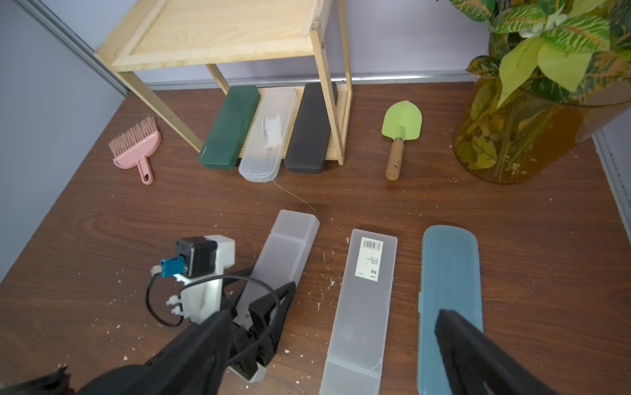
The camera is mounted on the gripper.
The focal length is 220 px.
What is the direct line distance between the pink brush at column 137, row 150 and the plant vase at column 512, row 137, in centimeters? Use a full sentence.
Between the pink brush at column 137, row 150 and the plant vase at column 512, row 137, the distance is 78.9 centimeters.
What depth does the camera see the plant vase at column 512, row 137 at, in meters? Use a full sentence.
From the lens, the plant vase at column 512, row 137 is about 0.304 meters away.
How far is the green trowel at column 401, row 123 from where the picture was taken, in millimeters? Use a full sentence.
Looking through the camera, the green trowel at column 401, row 123 is about 448 millimeters away.
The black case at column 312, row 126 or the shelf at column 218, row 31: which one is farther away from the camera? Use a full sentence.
Between the black case at column 312, row 126 and the shelf at column 218, row 31, the more distant from the lens is the black case.
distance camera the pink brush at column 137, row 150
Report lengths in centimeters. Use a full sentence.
The pink brush at column 137, row 150 appears at a camera distance of 56.9 centimeters.
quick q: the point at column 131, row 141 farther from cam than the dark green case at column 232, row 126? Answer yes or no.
Yes.
